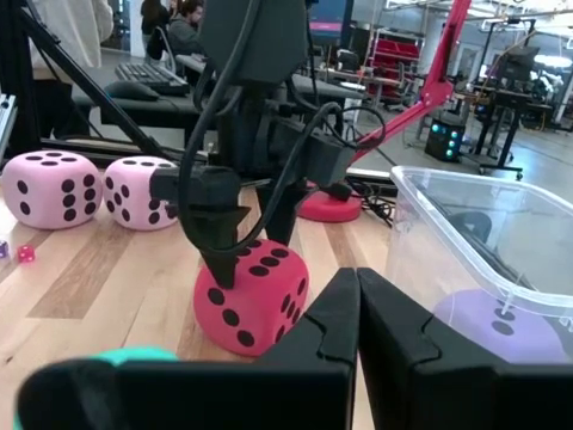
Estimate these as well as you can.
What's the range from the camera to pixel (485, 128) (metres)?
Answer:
4.34
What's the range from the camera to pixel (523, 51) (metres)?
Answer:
3.83
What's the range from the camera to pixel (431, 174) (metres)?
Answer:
0.40
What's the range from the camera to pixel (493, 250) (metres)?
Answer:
0.44
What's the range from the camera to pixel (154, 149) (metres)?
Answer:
0.71
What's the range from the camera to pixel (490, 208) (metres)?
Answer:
0.42
